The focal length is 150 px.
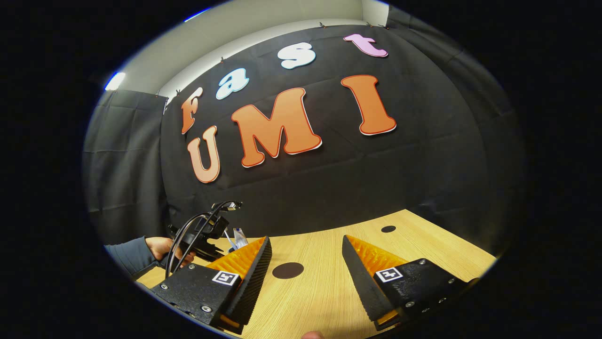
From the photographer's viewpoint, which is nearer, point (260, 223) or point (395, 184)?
point (395, 184)

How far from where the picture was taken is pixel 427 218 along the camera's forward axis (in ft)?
1.49

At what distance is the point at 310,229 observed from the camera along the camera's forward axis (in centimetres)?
59.4

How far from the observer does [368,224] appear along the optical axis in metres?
0.50

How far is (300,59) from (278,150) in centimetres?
52.4

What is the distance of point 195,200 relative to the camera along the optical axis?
756 mm

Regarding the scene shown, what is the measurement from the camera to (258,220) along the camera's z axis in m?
0.65

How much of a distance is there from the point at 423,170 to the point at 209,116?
1.08 metres

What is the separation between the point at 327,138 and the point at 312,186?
20.5cm

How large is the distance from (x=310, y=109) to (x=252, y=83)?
37.2 cm

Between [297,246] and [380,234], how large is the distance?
0.29 metres

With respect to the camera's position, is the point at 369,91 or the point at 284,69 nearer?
the point at 369,91

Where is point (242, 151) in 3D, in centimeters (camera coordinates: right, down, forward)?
(-26.7, -11.1, 62.6)

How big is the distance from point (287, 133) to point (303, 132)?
6.6 cm

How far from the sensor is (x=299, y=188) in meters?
0.58

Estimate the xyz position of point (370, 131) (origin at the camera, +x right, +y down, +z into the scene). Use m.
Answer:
(0.239, -0.168, 0.471)

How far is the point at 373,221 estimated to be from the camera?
51.4 cm

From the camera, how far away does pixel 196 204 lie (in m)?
0.76

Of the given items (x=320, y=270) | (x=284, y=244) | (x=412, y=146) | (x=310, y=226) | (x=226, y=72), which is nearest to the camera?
(x=320, y=270)

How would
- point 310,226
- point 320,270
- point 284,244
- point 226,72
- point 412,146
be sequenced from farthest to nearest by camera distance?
point 226,72 > point 310,226 > point 284,244 > point 412,146 > point 320,270

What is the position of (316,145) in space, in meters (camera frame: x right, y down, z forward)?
(0.049, -0.116, 0.529)

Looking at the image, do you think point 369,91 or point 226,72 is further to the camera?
point 226,72

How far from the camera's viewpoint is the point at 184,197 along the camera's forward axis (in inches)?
30.73
